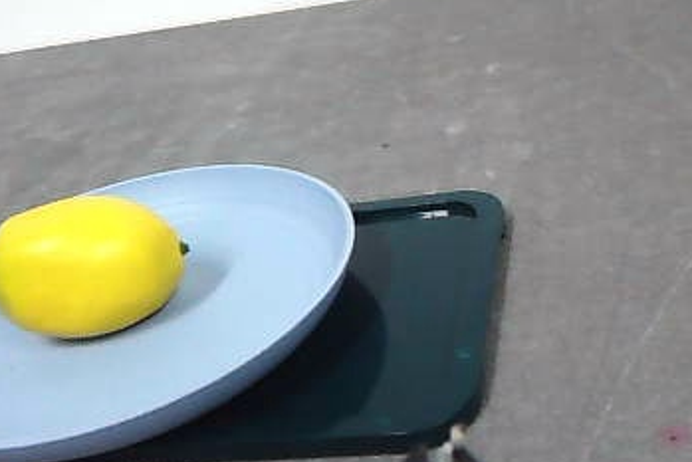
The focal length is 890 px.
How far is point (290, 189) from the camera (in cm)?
41.5
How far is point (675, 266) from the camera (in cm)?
35.9
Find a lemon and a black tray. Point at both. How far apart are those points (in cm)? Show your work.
Lemon: pixel (76, 268), depth ≈ 34.4 cm
Black tray: pixel (389, 369), depth ≈ 33.3 cm
Difference in the image plane ≈ 12.7 cm
Depth difference = 34.4 − 33.3 = 1.1 cm
Straight-line distance = √(difference in the image plane² + depth difference²) = √(12.7² + 1.1²) = 12.7 cm
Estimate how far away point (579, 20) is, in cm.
61.2
